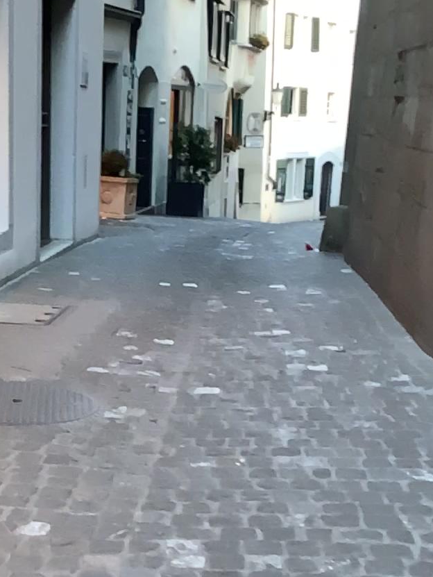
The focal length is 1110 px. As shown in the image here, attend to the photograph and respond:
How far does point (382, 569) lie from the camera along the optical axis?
291 cm

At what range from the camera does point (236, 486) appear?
11.7 ft

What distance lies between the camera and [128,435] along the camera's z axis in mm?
4091

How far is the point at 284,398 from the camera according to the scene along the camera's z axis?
462 centimetres

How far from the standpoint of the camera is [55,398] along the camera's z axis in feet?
14.9

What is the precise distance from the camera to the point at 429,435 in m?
4.13
